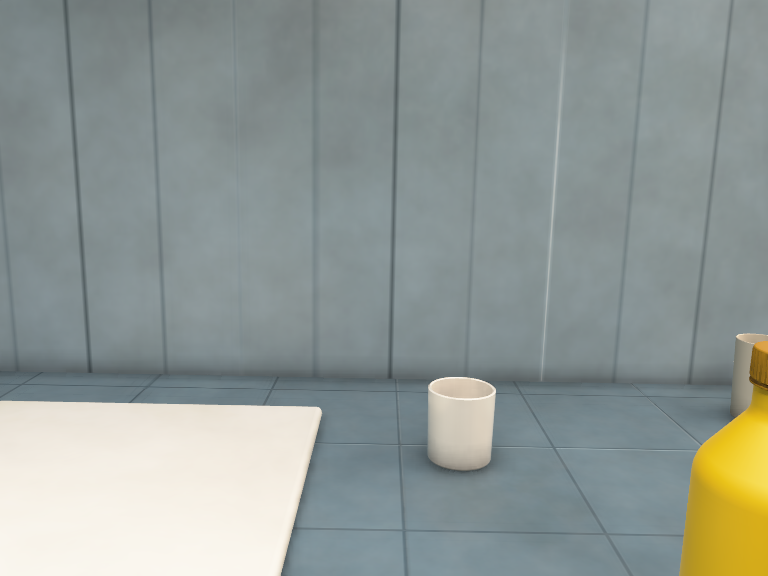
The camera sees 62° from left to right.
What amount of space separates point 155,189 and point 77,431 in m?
0.444

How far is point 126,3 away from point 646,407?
1108mm

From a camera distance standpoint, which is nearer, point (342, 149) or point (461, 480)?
point (461, 480)

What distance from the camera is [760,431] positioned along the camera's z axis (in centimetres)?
39.7

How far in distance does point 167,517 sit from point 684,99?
1.032 meters

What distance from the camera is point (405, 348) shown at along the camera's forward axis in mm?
1187

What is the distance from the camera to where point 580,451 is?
0.902m

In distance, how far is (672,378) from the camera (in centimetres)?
119.6

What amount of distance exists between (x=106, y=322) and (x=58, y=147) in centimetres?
32.0

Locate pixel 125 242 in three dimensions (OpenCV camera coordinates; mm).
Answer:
(-465, -82, 1151)

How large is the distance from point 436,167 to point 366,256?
201 millimetres

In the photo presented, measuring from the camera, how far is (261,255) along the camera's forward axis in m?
1.155

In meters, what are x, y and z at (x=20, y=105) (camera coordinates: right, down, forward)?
(-0.629, -0.316, 1.108)

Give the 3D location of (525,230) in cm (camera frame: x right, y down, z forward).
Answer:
(25.3, -10.3, 114.6)

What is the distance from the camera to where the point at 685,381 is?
47.14 inches

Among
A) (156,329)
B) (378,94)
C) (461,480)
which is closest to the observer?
(461,480)

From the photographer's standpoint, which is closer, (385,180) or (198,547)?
(198,547)

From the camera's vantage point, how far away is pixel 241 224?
1.145 meters

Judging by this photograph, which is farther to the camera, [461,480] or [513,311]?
[513,311]

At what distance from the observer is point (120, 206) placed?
1139mm

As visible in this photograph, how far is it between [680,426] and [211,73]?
96.2 centimetres

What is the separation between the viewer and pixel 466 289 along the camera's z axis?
116.6 cm

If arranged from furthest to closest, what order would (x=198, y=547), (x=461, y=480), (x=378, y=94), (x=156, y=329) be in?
(x=156, y=329), (x=378, y=94), (x=461, y=480), (x=198, y=547)
